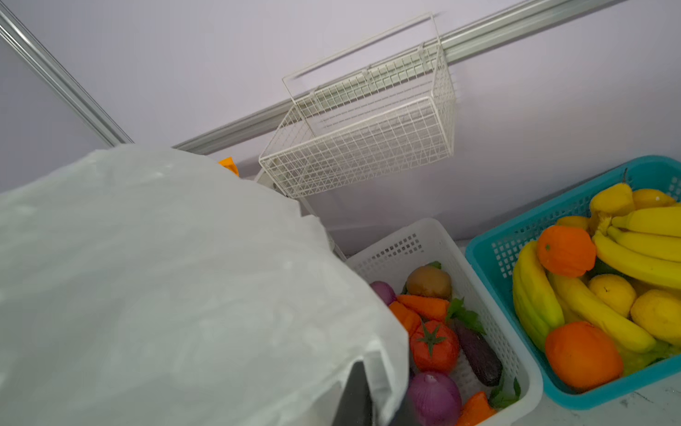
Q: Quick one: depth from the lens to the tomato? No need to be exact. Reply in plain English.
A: The camera is separated from the tomato by 47 centimeters.
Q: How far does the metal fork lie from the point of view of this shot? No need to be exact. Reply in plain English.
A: This image doesn't seem to have a metal fork in it.
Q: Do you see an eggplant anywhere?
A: Yes.
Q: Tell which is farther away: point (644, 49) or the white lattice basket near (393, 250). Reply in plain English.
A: Between point (644, 49) and the white lattice basket near (393, 250), the greater distance from the camera belongs to the white lattice basket near (393, 250).
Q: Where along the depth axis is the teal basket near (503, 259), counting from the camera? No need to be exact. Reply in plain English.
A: The depth of the teal basket near (503, 259) is 52 centimeters.
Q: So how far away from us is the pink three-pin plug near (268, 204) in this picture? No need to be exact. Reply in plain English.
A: I don't see a pink three-pin plug.
